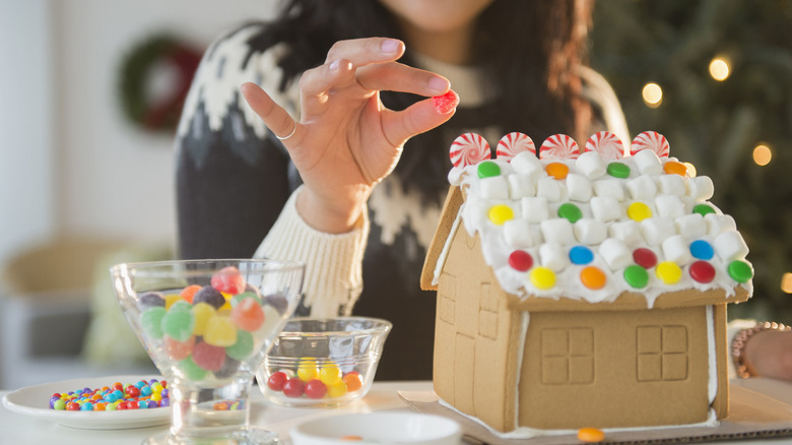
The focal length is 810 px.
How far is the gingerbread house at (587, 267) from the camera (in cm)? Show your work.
Edges: (420, 283), (751, 283)
Real size ≈ 25.4 cm
Size in pixels = 751 - 420 = 331 px
Depth = focal length · real size / size in pixels = 810 · 25.4 / 331 = 62.2 cm
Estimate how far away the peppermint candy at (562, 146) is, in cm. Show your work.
Edges: (539, 148), (579, 148)
Real size ≈ 3.4 cm
Size in pixels = 579 - 539 = 40 px
Depth = focal length · real size / size in pixels = 810 · 3.4 / 40 = 68.8 cm
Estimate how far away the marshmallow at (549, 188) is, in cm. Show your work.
Edges: (536, 190), (565, 190)
Real size ≈ 2.3 cm
Size in pixels = 565 - 536 = 29 px
Depth = focal length · real size / size in pixels = 810 · 2.3 / 29 = 64.2 cm
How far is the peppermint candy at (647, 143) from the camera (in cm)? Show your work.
Edges: (631, 143), (670, 146)
Real size ≈ 3.5 cm
Size in pixels = √((670 - 631)² + (146 - 143)²) = 39 px
Depth = focal length · real size / size in pixels = 810 · 3.5 / 39 = 72.7 cm
